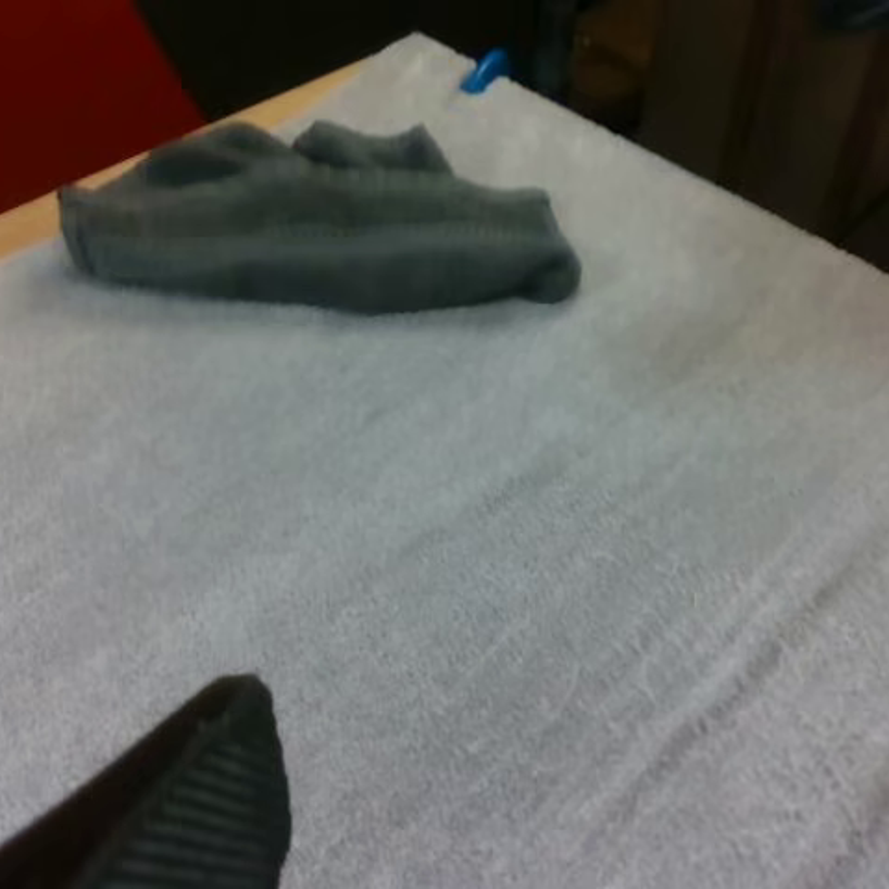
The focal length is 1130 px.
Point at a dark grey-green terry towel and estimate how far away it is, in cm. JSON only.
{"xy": [349, 221], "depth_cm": 61.1}
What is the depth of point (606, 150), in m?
0.735
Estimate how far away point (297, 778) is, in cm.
41.3
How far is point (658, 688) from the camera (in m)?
0.459
